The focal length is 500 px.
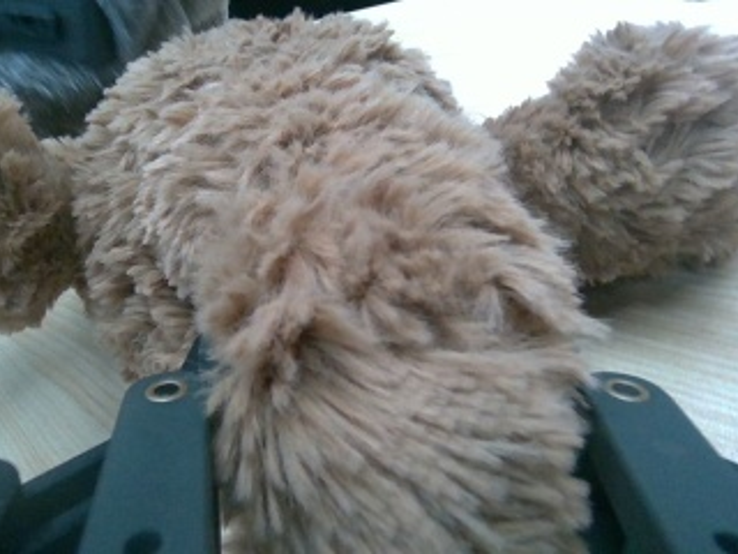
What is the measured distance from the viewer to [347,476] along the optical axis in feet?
0.20

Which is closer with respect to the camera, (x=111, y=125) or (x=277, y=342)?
(x=277, y=342)

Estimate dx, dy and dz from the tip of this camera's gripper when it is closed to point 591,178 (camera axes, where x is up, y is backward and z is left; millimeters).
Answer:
(33, -29, -62)

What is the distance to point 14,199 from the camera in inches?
4.71

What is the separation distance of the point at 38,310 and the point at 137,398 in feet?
0.34

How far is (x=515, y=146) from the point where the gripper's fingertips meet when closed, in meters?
0.08

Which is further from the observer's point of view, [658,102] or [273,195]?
[658,102]

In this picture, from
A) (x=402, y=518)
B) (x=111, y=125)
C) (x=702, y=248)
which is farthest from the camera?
(x=702, y=248)

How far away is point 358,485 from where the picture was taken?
6.2 cm

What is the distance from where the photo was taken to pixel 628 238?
0.15m

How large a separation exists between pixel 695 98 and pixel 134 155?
0.430 feet

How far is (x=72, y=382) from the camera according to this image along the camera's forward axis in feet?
0.81

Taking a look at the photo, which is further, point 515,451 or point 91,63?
point 91,63

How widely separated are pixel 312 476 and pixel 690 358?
130mm

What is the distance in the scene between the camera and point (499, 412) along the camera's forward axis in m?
0.07

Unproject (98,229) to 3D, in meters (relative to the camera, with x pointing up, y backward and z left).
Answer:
(0.012, -0.118, 0.067)

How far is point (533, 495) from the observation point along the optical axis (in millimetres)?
65

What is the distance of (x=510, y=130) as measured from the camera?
0.527 ft

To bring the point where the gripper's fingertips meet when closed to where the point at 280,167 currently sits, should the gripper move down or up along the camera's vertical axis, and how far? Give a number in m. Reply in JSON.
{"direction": "up", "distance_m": 0.025}

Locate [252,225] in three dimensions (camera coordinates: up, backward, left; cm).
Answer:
(0.8, -7.7, 1.8)

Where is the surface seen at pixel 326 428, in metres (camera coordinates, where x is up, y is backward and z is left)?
(-0.019, -0.064, 0.006)

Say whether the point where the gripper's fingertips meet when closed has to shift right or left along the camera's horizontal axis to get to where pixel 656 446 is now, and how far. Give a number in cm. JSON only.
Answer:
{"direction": "right", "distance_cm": 3.7}

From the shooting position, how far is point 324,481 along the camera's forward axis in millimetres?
62

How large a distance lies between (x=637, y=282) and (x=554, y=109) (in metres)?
0.07

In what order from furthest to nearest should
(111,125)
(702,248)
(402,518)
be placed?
(702,248)
(111,125)
(402,518)

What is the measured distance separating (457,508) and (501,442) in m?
0.01
